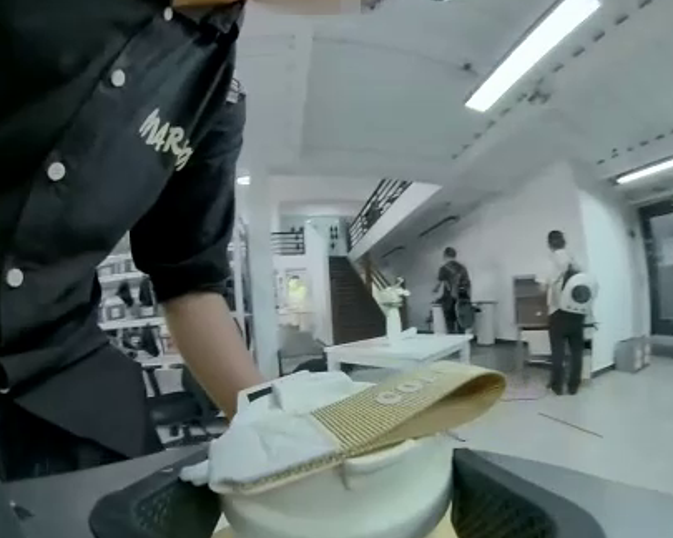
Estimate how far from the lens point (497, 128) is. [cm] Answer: 247.4 centimetres
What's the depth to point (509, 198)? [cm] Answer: 368.7 centimetres
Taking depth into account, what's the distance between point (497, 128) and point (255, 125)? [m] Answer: 2.600 metres
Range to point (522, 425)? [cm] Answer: 151.5 centimetres
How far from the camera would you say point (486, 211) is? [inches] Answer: 165.3 inches
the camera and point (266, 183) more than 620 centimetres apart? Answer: No
